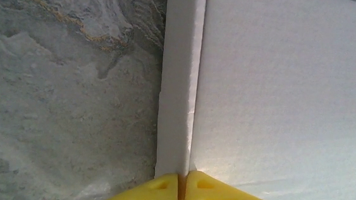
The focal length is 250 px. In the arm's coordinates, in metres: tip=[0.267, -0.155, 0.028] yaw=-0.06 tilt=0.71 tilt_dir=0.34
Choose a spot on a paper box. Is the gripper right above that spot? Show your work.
Paper box: at (274, 81)
Where the gripper would land: (145, 164)
Gap right in the picture ≈ 0.046 m
Gap up in the picture ≈ 0.037 m
Picture right, in the arm's axes = (cos(yaw), sin(yaw)) = (cos(-0.06), sin(-0.06)) = (0.998, -0.060)
Picture up, in the arm's axes = (-sin(yaw), cos(yaw)) = (0.060, 0.998)
Move = gap right × picture right + gap up × picture up = 0.046 × (0.998, -0.060) + 0.037 × (0.060, 0.998) = (0.048, 0.034) m
Goal = tip + move = (0.267, -0.155) + (0.048, 0.034) = (0.315, -0.121) m
Length of the move = √(0.048² + 0.034²) = 0.059 m
Lined up (within 0.02 m)? 0.059 ≥ 0.02, so no
